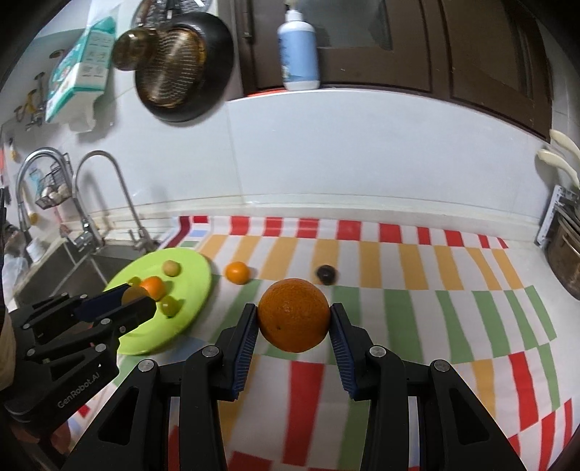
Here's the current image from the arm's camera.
- how wide would u say the large orange located at (293, 308) is
Answer in millimeters.
- 37mm
- Camera-to-large orange located at (293, 308) range, in millimeters?
- 105mm
- What's the distance to the lime-green plate located at (190, 287) from the camera position, in millimeters?
- 300mm
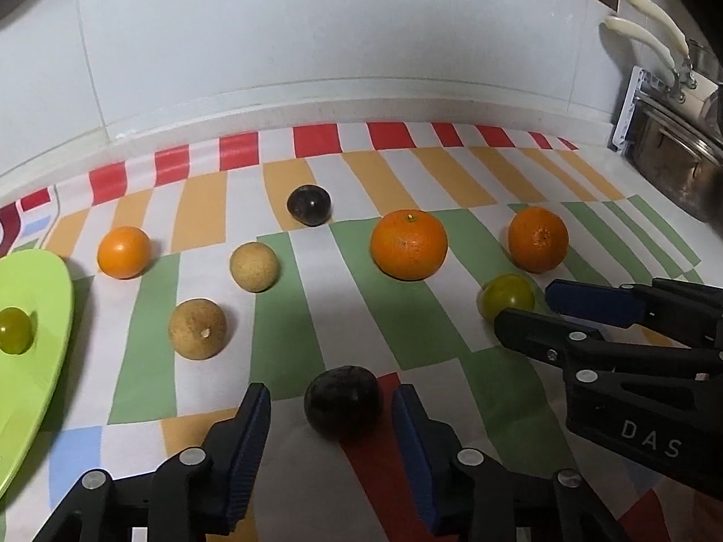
- how wide would u say the dark purple fruit located at (342, 403) is
Answer in millimeters.
- 29mm
- Camera-to-dark purple fruit located at (342, 403) range, in millimeters?
- 119mm
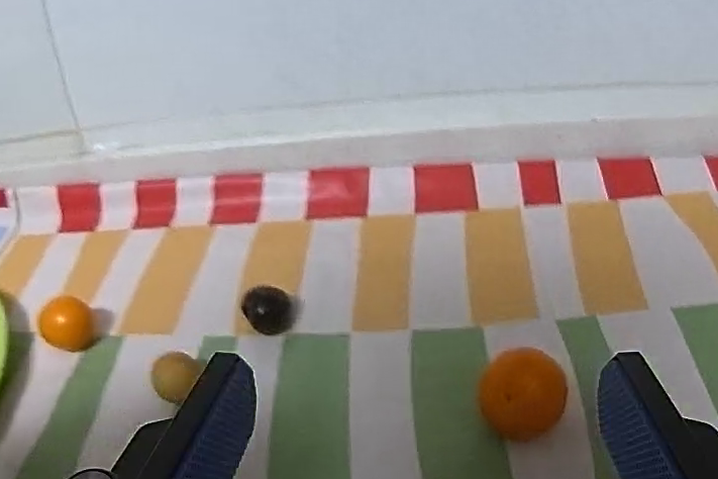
- Camera-to-large orange located at (520, 384) range, in millimeters?
- 255mm
